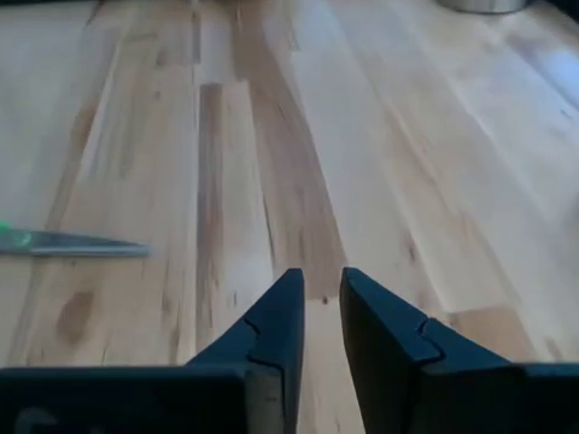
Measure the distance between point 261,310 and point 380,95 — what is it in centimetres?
30.0

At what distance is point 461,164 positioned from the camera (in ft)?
0.924

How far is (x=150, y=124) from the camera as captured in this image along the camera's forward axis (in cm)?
31.7

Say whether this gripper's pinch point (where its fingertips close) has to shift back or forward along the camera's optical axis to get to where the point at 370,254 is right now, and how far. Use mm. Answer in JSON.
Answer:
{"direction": "forward", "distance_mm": 124}

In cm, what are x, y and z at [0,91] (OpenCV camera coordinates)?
(-26.1, -11.4, 35.4)

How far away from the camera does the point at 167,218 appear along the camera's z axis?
9.98 inches

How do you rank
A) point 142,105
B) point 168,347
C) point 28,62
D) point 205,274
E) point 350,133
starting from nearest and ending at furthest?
point 168,347 → point 205,274 → point 350,133 → point 142,105 → point 28,62

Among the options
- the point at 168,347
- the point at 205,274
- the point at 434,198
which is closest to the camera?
the point at 168,347

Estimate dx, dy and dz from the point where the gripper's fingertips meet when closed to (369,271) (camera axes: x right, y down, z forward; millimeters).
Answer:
(35, 12, 116)

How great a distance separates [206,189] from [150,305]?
89 millimetres

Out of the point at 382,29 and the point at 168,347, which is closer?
the point at 168,347

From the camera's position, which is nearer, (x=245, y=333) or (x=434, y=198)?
(x=245, y=333)

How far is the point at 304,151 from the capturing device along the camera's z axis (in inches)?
11.55

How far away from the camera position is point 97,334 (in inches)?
8.02

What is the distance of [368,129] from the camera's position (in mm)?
309

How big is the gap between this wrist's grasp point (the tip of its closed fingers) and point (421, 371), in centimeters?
5.2

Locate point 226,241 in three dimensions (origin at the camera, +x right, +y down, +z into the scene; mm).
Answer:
(-39, 15, 241)

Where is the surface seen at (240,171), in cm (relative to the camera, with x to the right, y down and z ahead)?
(-3.4, -3.2, 28.0)

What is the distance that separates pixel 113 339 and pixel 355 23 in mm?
391

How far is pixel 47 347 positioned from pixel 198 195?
122 millimetres

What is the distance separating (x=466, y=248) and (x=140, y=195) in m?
0.212

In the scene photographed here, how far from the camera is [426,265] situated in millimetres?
227

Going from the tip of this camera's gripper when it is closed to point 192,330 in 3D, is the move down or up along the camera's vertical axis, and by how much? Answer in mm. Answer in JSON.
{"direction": "down", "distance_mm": 40}

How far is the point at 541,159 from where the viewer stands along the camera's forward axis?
0.283m

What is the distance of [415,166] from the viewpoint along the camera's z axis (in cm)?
28.0

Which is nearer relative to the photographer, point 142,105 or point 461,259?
point 461,259

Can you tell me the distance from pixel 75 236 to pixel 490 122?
313 mm
